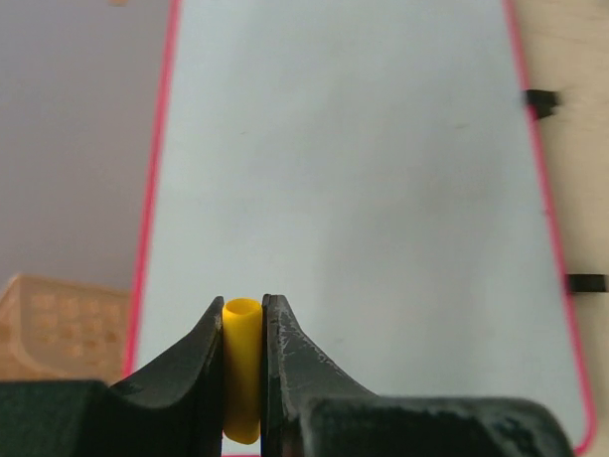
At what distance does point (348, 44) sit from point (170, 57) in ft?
0.453

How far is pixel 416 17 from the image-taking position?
371 millimetres

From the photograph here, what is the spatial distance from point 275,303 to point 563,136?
34.7 cm

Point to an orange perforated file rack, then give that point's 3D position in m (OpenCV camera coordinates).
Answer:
(39, 329), at (-0.215, 0.082, 0.330)

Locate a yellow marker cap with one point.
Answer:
(242, 374)

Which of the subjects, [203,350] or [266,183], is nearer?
[203,350]

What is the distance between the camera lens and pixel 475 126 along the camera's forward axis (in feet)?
1.142

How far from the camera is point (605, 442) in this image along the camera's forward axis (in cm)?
30.5

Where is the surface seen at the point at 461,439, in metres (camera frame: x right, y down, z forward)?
(0.012, 0.016, 0.033)

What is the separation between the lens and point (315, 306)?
26.4cm

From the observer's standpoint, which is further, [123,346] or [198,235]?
[123,346]

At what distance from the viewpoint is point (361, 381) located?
10.11 inches

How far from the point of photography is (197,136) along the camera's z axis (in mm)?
280

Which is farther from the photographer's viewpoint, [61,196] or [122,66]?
[122,66]

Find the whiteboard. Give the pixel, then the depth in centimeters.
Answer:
[347,170], 30.2 centimeters

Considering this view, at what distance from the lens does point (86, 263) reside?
619 mm

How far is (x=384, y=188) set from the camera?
0.306 meters

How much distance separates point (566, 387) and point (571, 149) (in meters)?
0.193

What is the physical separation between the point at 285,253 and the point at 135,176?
1.572 ft

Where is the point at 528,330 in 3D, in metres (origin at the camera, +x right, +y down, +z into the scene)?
(0.152, 0.070, 0.299)
